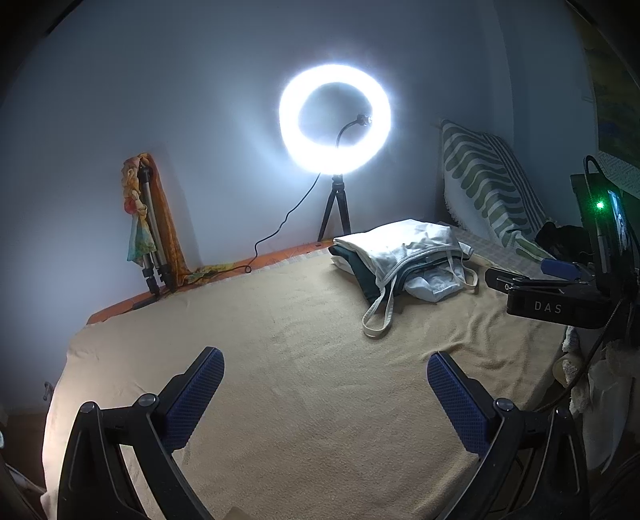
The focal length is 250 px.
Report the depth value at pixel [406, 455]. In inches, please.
8.2 inches
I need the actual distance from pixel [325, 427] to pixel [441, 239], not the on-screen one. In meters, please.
0.451 meters
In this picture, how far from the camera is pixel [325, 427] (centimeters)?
25.2 centimeters
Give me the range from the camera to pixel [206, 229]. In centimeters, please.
58.6 centimeters
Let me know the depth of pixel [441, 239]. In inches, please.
19.9 inches
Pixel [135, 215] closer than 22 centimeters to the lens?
nope
